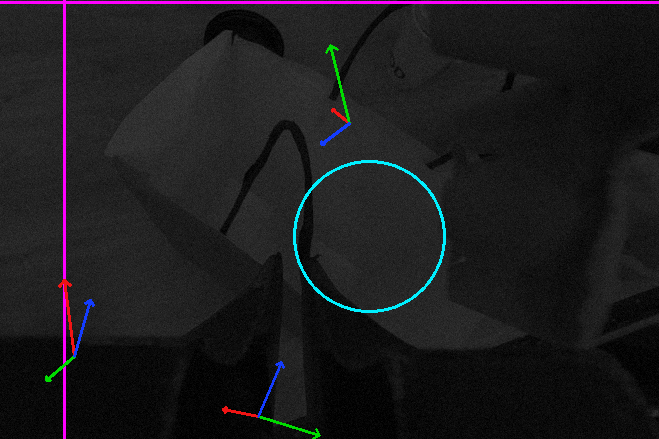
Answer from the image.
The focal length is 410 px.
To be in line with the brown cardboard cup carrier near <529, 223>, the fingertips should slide 66 mm right.
